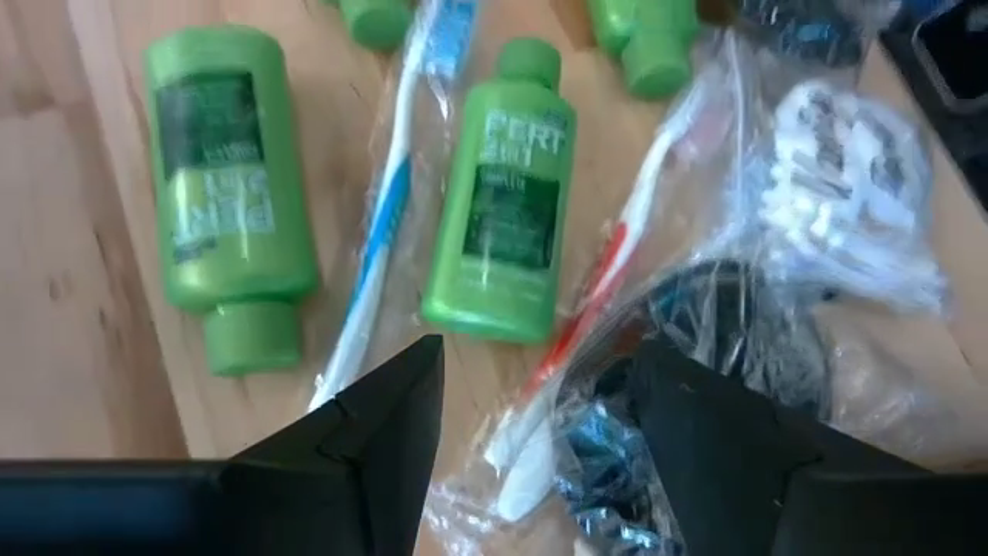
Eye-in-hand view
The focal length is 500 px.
Question: Turn the picture upside down. Is the blue toothbrush packet near column 386, row 232 now to the left or right of the bagged toothbrush near column 579, row 332?
Answer: right

Question: If a text caption were centered exactly between the bagged toothbrush near column 579, row 332 and the blue toothbrush packet near column 386, row 232, on which side of the caption would the blue toothbrush packet near column 386, row 232 be: left or right?
Answer: left

